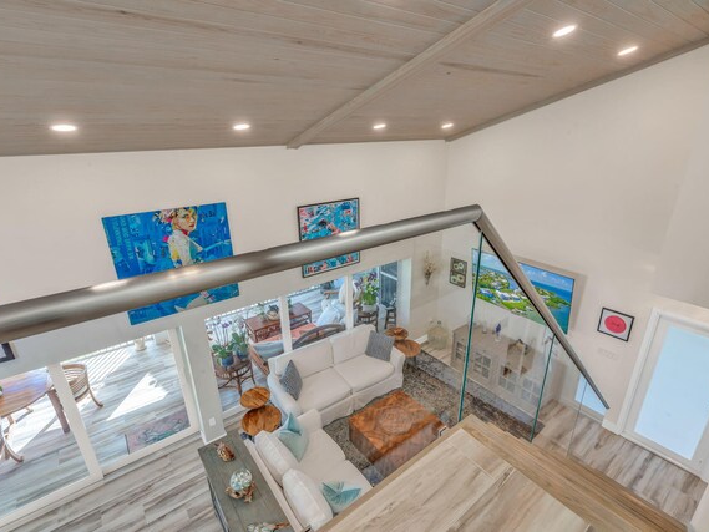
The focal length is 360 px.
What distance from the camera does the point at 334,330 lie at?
19.6 feet

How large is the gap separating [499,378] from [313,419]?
2569mm

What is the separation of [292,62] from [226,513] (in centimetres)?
355

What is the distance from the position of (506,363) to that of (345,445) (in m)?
2.67

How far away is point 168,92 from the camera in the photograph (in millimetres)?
2310

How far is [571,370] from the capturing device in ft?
11.7

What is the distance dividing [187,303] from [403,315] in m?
3.30

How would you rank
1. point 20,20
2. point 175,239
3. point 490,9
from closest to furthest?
point 20,20, point 490,9, point 175,239

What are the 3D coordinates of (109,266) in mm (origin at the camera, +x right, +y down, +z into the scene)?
(-2468, 0, 3676)

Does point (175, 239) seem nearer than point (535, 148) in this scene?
Yes

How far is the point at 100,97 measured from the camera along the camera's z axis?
2.20m

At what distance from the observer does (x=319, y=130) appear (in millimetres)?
3705

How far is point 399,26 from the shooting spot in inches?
82.6

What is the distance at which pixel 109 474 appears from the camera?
429 centimetres

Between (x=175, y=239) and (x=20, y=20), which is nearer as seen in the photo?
(x=20, y=20)

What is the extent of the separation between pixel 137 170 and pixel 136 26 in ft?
7.79

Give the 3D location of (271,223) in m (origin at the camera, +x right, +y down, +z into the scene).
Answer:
(-1.06, -0.54, 4.58)

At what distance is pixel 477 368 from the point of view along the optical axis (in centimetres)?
221

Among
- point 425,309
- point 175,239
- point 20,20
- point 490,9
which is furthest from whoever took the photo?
point 175,239

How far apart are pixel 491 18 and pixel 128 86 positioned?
7.10ft

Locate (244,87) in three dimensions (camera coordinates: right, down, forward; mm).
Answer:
(-747, -1219, 2471)

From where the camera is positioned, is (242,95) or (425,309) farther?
(425,309)

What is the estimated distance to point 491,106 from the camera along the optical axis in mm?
4377
